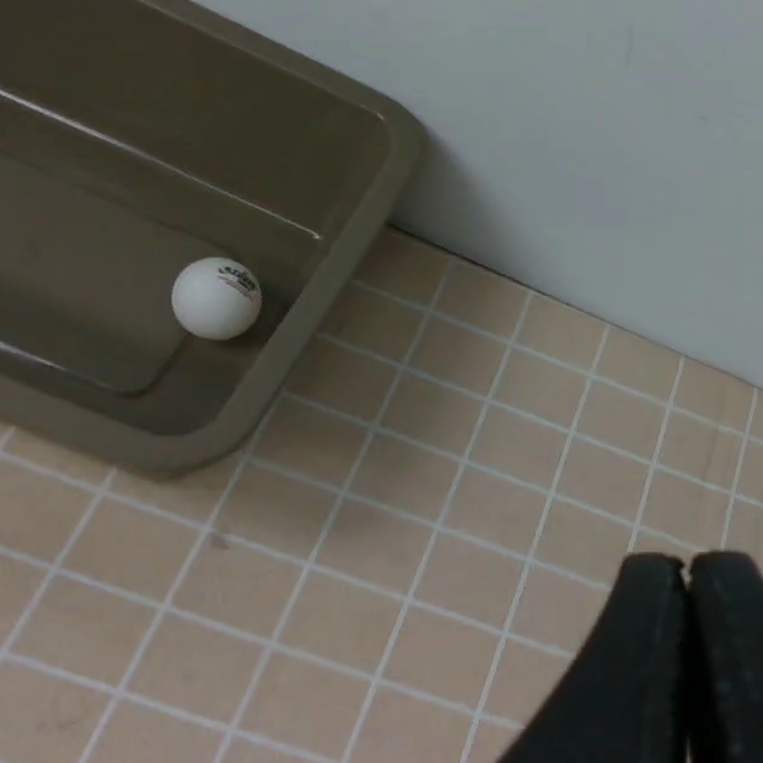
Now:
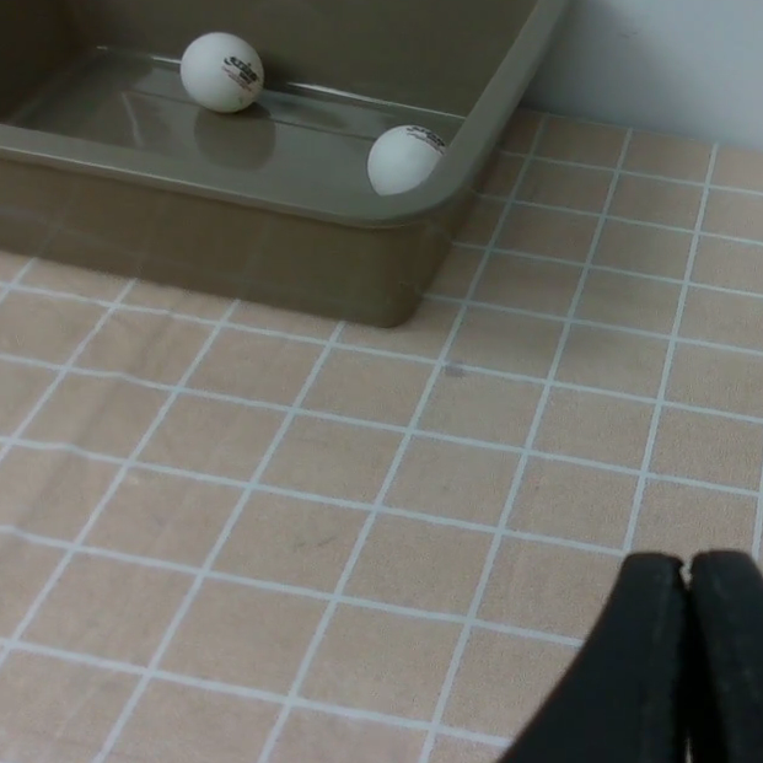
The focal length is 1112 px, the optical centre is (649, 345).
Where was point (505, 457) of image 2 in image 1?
[250, 648]
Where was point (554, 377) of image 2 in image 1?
[315, 559]
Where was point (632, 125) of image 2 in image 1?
[454, 252]
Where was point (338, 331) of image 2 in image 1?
[111, 477]
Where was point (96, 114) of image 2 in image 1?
out of view
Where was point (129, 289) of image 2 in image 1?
out of view
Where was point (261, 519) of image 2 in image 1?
[5, 695]
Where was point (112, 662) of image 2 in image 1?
out of view
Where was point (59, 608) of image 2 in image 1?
out of view
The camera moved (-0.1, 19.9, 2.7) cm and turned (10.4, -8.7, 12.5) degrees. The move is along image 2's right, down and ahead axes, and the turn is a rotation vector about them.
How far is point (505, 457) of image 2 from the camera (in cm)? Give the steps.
Same point in image 1: (250, 648)
Lens distortion: small
Corrected for the turn = (250, 648) rotated by (-10.4, 8.7, -12.5) degrees = (508, 927)
Disparity in y = 927 − 457 = 470 px
Pixels from centre = 927 − 345 = 582 px
Depth = (focal length × move down − pixels from centre × move ahead) / disparity = (1112 × 19.9 − 582 × 2.7) / 470 = (22128.8 − 1571.4) / 470 = 20557.4 / 470 = 43.7 cm
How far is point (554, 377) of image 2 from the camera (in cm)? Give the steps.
Same point in image 1: (315, 559)
Lens distortion: small
Corrected for the turn = (315, 559) rotated by (-10.4, 8.7, -12.5) degrees = (555, 819)
Disparity in y = 819 − 377 = 442 px
Pixels from centre = 819 − 345 = 474 px
Depth = (focal length × move down − pixels from centre × move ahead) / disparity = (1112 × 19.9 − 474 × 2.7) / 442 = (22128.8 − 1279.8) / 442 = 20849 / 442 = 47.2 cm
